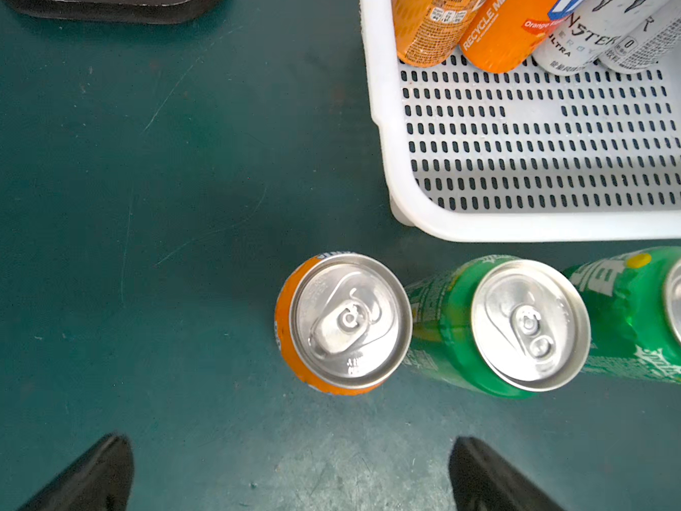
how much deeper in the frame is the point at <631, 176> than the orange can near <343, 321>
Measure in inches.
7.1 inches behind.
The point at <137, 70> farther than the point at <10, 361> by? Measure in inches.
Roughly 2.4 inches.
Estimate the real-world distance between the orange can near <343, 321> and the point at <10, 361>. Measure in inches.
It's about 9.8 inches.
In this picture, how far from the camera is the point at <505, 435>? Measure in inches.
It's about 10.4 inches away.
I want to know how far the point at <200, 63> is from the camera. Measure in inches.
Maybe 11.1 inches.
Based on this photo, what's the distance between the point at <505, 435> and the point at <206, 14>? Measure in inches.
My estimate is 15.8 inches.
The point at <635, 261> or the point at <206, 14>, farther from camera?
The farther one is the point at <206, 14>.
Find the real distance, not the image one, between the point at <137, 70> and the point at <635, 261>. Measure in inches.
I'd say 14.2 inches.
